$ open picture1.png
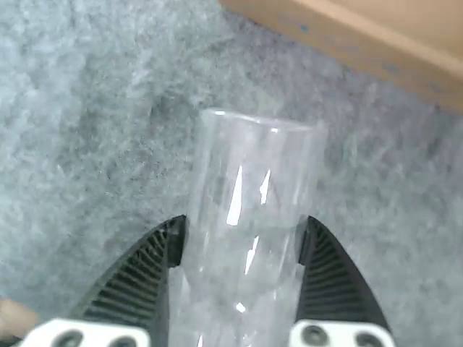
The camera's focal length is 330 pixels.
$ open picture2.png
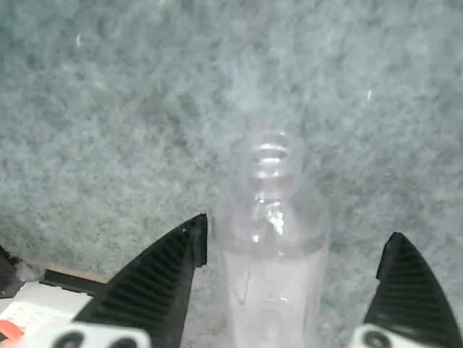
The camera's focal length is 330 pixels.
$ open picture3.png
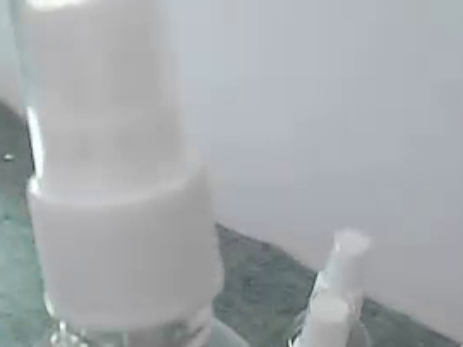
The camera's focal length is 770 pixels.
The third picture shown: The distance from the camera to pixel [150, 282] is 9.7 cm.
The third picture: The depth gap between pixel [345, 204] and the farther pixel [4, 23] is 15.6 cm.
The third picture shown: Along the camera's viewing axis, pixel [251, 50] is 55.5 cm out.
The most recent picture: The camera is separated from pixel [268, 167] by 57.8 cm.
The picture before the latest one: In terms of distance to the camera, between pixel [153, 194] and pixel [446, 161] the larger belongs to pixel [153, 194].
